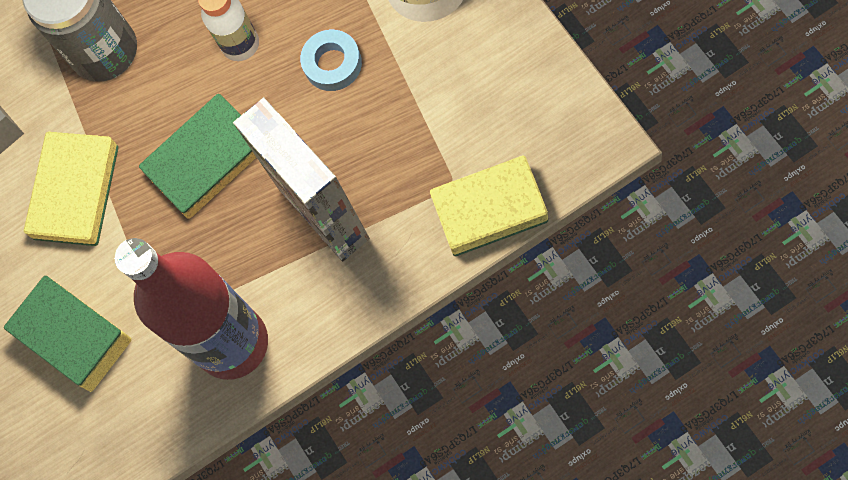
The distance from the surface at [515, 202] to the sponge near [71, 188] is 46 cm.
From where the picture was taken, the box near [302, 178] is about 124 cm away.
The depth at the sponge near [71, 188] is 144 cm.
